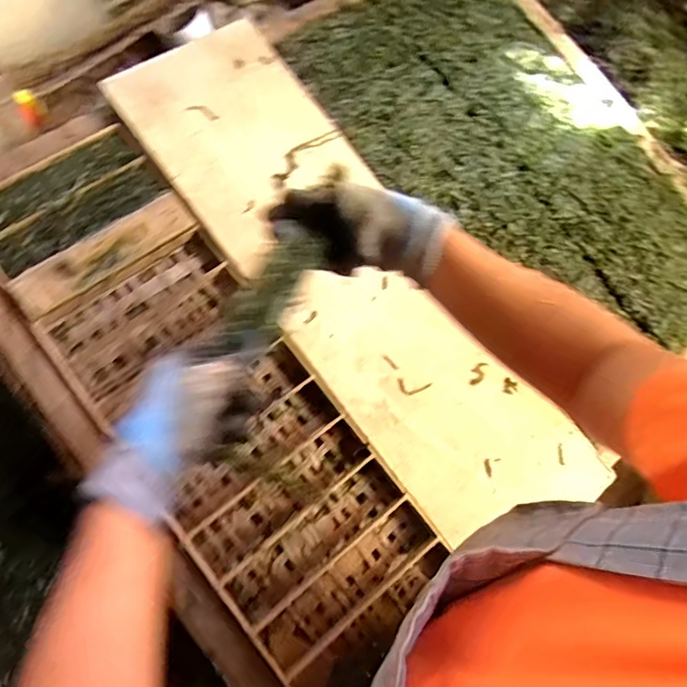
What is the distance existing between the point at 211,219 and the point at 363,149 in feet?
0.811

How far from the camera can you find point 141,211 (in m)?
0.568

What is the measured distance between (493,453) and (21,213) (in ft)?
2.135

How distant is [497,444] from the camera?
634 millimetres

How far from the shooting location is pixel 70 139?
0.604 meters

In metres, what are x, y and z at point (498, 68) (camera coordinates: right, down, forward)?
(0.237, -0.429, 0.800)

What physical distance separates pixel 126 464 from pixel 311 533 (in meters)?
0.313

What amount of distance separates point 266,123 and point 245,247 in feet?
0.631

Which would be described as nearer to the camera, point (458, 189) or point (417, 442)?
point (417, 442)

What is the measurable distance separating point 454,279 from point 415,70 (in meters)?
0.487

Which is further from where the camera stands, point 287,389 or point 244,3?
point 244,3

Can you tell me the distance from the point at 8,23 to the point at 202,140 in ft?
1.102

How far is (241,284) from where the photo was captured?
0.608 metres

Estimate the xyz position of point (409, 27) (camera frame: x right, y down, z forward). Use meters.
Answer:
(0.097, -0.486, 0.778)

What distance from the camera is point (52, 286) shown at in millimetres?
535

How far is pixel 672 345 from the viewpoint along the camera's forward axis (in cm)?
77.4

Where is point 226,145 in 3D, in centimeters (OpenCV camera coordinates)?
(-15.7, -26.1, 63.8)

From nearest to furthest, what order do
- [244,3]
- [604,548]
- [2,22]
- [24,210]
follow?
[604,548], [24,210], [2,22], [244,3]

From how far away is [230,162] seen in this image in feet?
2.083

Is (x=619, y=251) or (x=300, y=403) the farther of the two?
(x=619, y=251)

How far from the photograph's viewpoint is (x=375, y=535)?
0.586 metres

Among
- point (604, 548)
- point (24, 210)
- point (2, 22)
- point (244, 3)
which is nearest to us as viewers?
point (604, 548)

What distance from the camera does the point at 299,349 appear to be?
0.597 metres
